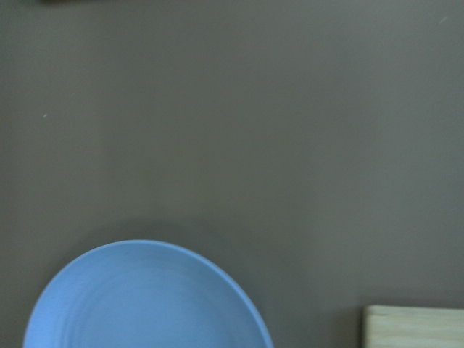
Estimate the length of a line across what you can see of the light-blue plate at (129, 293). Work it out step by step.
True size ≈ 19.0 cm
Edge pixels: (42, 293), (245, 293)
Size in pixels = 245 - 42 = 203 px
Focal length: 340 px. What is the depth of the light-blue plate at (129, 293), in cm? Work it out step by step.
Depth = focal length · true size / size in pixels = 340 · 19.0 / 203 = 31.8 cm
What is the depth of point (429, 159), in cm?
27.5
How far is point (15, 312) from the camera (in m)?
0.341
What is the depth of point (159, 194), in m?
0.313
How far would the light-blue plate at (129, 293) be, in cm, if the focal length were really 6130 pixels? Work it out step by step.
Depth = focal length · true size / size in pixels = 6130 · 19.0 / 203 = 573.7 cm
